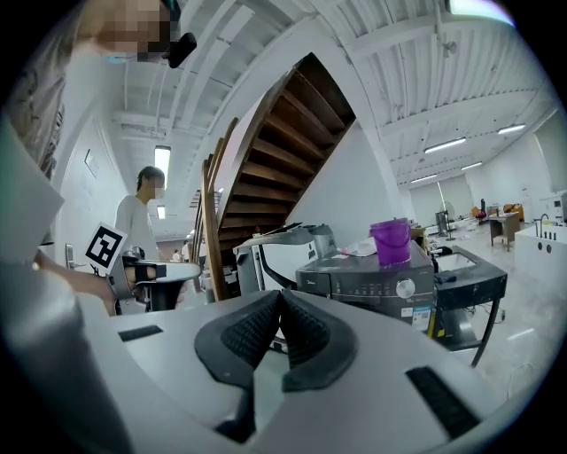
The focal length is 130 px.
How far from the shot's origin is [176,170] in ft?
6.30

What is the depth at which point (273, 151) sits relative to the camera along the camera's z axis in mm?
1341

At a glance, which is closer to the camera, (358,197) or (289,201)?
(358,197)

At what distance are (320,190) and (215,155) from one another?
1537 mm

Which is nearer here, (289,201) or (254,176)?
(254,176)

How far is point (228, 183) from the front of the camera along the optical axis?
54.60 inches

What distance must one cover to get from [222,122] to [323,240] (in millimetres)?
1753

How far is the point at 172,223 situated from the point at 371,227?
4878mm

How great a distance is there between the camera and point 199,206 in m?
2.04

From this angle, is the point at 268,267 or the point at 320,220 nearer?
the point at 268,267

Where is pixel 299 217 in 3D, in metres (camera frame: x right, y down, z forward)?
(0.279, -0.149, 2.220)

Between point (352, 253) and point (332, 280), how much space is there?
0.945 ft

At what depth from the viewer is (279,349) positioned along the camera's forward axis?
0.92 meters

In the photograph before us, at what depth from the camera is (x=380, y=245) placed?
464 mm

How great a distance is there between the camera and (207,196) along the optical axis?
1648mm

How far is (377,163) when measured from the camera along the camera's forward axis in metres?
1.43

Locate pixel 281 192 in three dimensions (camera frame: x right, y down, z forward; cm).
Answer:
(-3.0, -51.3, 198.8)

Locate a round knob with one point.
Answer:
(406,288)
